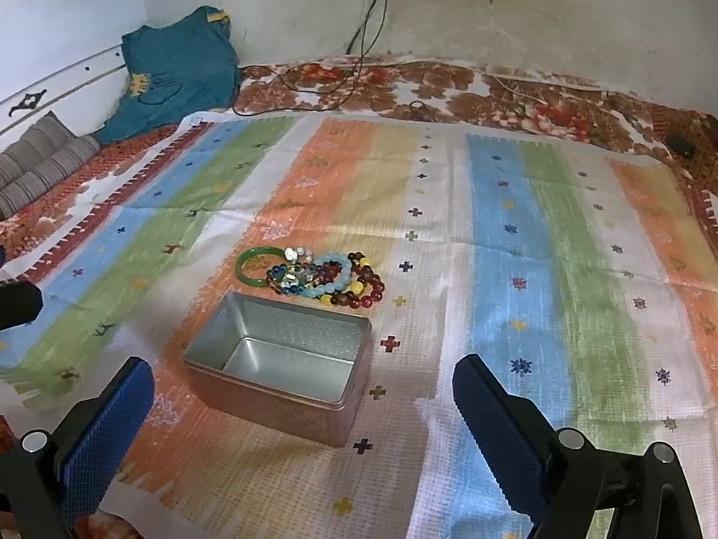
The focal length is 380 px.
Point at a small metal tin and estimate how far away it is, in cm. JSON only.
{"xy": [284, 366], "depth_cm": 35.6}
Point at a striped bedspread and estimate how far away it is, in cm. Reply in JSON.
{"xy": [601, 283], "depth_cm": 38.1}
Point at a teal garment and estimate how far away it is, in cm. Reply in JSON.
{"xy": [182, 67], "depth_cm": 102.3}
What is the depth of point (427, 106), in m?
0.84
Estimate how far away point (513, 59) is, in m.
0.85
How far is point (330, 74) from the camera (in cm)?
103.0
